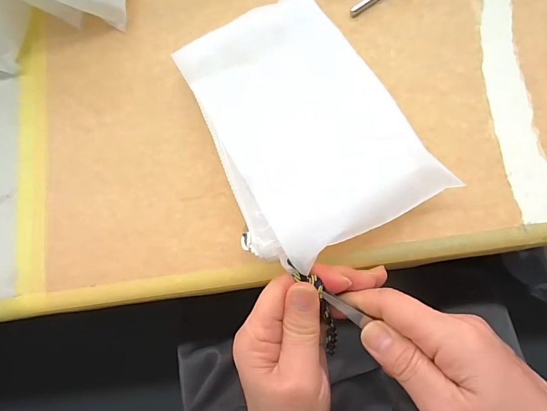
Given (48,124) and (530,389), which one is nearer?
(530,389)

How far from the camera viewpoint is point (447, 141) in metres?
0.262

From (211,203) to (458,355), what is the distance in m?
0.189

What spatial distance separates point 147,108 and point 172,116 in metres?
0.023

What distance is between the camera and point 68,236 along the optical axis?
291mm

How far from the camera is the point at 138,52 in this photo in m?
0.317

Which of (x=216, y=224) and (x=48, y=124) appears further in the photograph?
(x=48, y=124)

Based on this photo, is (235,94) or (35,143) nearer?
(235,94)

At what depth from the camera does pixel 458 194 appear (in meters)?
0.252

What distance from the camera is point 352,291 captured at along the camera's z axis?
225 millimetres

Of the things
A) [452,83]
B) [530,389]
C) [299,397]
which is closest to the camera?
[530,389]

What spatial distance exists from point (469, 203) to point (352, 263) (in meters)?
0.093

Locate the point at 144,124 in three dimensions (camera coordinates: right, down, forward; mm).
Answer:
(-102, -64, 301)

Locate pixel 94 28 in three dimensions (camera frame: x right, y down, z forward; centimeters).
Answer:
(-15.1, -15.0, 32.6)

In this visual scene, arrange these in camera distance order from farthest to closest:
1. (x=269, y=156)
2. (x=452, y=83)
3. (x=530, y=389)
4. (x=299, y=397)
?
(x=452, y=83)
(x=269, y=156)
(x=299, y=397)
(x=530, y=389)

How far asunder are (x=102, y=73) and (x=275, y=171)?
0.190 m

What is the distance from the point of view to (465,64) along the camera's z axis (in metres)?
0.270

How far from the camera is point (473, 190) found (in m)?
0.250

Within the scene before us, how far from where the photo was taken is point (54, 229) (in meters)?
0.295

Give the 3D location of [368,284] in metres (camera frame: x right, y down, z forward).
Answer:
(0.060, 0.050, 0.225)

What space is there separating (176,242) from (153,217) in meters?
0.027

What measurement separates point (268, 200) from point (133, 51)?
0.628 feet

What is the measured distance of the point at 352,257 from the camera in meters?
0.250
